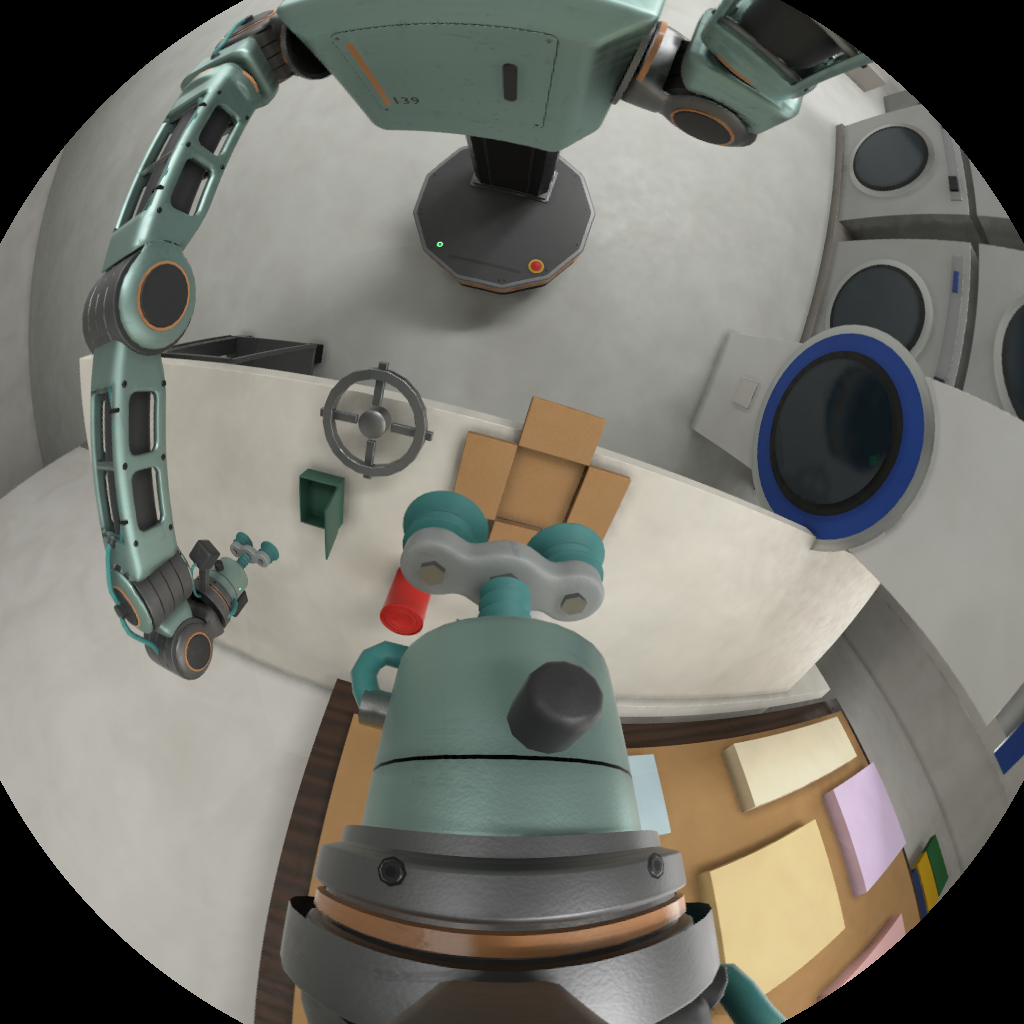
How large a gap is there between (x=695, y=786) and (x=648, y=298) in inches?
67.60

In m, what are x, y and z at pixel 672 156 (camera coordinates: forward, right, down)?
(0.773, 0.656, -1.453)

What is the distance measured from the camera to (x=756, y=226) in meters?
0.89

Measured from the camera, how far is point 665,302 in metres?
1.12

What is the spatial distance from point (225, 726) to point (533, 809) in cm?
122.8

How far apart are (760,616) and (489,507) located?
818mm

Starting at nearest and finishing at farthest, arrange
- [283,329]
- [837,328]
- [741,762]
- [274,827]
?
1. [274,827]
2. [837,328]
3. [741,762]
4. [283,329]

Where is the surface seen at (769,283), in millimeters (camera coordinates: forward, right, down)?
(1015, 1152, -1022)

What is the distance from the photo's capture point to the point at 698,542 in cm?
64.6

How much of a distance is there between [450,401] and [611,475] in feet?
3.15

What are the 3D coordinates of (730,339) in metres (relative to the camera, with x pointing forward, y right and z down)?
(1.131, 0.912, -0.720)

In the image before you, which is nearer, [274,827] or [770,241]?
[274,827]

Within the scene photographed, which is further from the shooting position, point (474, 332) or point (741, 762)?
point (474, 332)

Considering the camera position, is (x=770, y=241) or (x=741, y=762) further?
(x=770, y=241)

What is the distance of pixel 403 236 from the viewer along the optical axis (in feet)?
3.26

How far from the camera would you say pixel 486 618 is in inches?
2.60

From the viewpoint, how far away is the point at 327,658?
33.21 inches

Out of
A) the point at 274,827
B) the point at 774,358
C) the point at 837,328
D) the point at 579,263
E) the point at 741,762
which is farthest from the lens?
the point at 579,263

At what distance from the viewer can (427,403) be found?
53.3 cm

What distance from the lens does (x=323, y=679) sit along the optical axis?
905 millimetres

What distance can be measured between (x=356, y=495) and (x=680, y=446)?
1.36 metres

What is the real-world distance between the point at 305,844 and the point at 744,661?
51.39 inches

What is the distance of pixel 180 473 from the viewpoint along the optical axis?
557 mm
